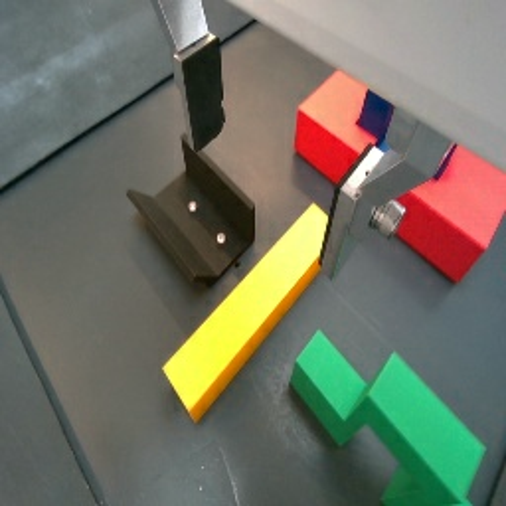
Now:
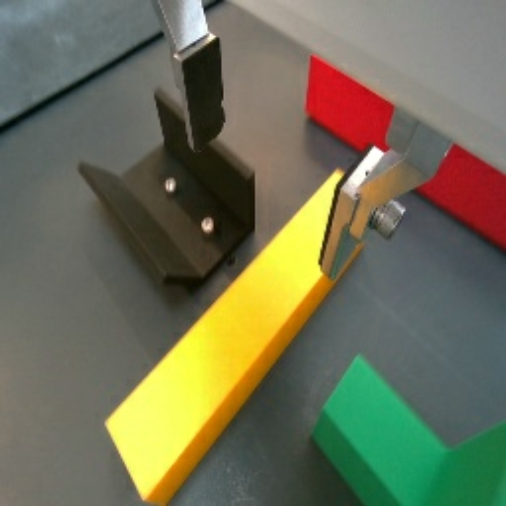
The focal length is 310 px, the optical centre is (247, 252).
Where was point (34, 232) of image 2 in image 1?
[91, 238]
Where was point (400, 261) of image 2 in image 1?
[356, 268]
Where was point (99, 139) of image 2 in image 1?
[134, 164]
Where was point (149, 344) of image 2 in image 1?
[181, 321]
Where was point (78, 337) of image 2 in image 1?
[131, 315]
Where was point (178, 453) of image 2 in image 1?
[209, 385]
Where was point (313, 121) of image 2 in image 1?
[299, 156]
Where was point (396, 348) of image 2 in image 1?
[349, 328]
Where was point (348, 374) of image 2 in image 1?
[312, 341]
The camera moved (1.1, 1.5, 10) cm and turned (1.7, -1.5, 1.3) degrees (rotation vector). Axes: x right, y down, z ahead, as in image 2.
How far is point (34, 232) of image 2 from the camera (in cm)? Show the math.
Same point in image 1: (91, 238)
Lens distortion: small
Without the rotation = (91, 238) rotated by (-1.7, 1.5, -1.3) degrees = (101, 251)
Disparity in x = 101 - 34 = 67 px
Pixels from centre = 101 - 247 = -146 px
Depth = (focal length · move right - pixels from centre · move ahead) / disparity = (310 · 1.1 - (-146) · 10) / 67 = (341 - (-1460)) / 67 = 1801 / 67 = 26.9 cm
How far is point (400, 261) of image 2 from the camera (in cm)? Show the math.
Same point in image 1: (356, 268)
Lens distortion: small
Without the rotation = (356, 268) rotated by (-1.7, 1.5, -1.3) degrees = (366, 275)
Disparity in x = 366 - 400 = -34 px
Pixels from centre = 366 - 247 = 119 px
Depth = (focal length · move right - pixels from centre · move ahead) / disparity = (310 · 1.1 - 119 · 10) / (-34) = (341 - 1190) / (-34) = -849 / (-34) = 25.0 cm
